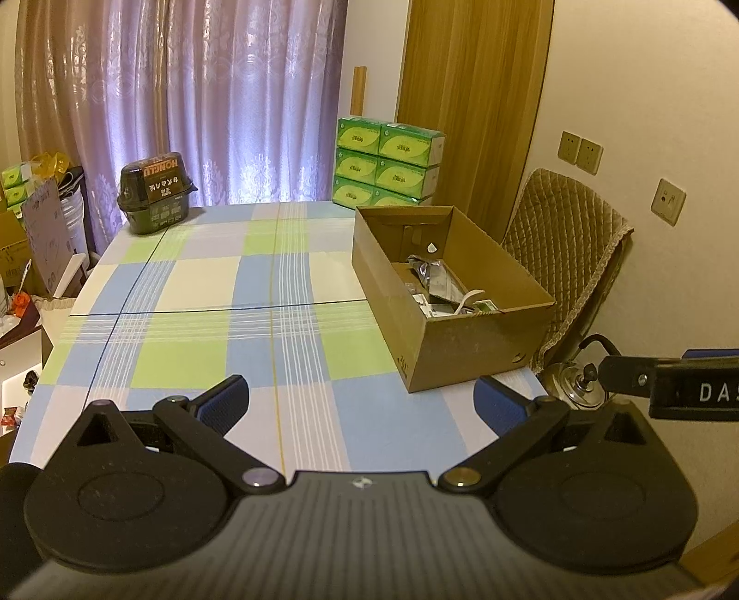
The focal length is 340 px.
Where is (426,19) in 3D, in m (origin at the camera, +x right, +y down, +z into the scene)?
(0.170, -0.727, 0.684)

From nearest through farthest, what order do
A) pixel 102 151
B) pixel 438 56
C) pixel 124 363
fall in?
1. pixel 124 363
2. pixel 438 56
3. pixel 102 151

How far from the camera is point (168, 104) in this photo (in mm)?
1237

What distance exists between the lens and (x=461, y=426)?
1.323 feet

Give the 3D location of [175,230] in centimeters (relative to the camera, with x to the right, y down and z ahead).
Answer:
(-45.9, -15.7, 74.9)

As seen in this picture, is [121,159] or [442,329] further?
[121,159]

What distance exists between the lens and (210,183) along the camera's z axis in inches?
62.12

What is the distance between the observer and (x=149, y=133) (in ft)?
4.181

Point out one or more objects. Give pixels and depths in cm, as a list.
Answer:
- cardboard box (467, 342): 40.9 cm
- desk (194, 296): 56.3 cm
- curtain (208, 93): 130.1 cm
- dark lidded container (154, 192): 66.6 cm

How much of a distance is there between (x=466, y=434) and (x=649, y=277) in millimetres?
663

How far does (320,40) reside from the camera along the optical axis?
1.276m

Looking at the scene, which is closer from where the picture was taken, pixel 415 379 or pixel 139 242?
pixel 415 379

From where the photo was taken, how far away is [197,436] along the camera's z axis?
0.070 meters

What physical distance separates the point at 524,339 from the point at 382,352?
20.8 centimetres

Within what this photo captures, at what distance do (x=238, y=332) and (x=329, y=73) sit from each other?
4.647ft

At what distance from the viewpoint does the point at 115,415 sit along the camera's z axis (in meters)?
0.070

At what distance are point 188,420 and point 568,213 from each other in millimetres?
1005

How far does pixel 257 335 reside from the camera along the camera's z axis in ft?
1.658
